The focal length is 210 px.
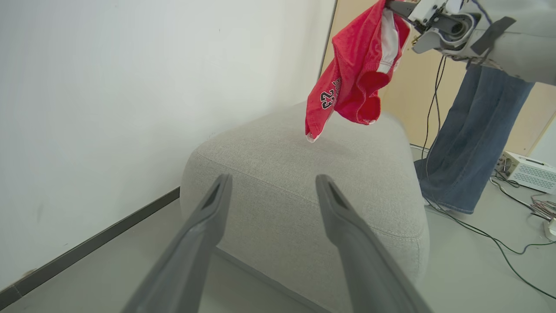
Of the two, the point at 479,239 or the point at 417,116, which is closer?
the point at 479,239

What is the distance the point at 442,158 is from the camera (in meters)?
0.955

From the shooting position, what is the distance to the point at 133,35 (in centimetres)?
51.4

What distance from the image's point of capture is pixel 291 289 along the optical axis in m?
0.437

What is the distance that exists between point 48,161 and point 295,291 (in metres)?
0.613

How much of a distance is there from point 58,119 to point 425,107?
69.56 inches

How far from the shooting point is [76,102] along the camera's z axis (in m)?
0.460

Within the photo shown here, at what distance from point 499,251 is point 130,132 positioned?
1.420 metres

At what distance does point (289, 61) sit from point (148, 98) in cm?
94.6

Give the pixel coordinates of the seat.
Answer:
(373, 174)

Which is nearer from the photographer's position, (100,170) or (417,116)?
(100,170)

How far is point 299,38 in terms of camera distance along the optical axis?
1330 millimetres

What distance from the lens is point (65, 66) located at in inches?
16.53

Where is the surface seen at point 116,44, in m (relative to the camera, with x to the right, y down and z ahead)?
(-0.394, -0.292, 0.490)

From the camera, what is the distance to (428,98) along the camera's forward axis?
1.391m

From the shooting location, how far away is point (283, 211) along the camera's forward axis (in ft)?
1.317

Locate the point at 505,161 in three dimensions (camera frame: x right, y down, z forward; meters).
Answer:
(1.615, -0.025, 1.433)

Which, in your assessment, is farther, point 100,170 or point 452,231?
point 452,231

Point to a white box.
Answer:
(530, 171)
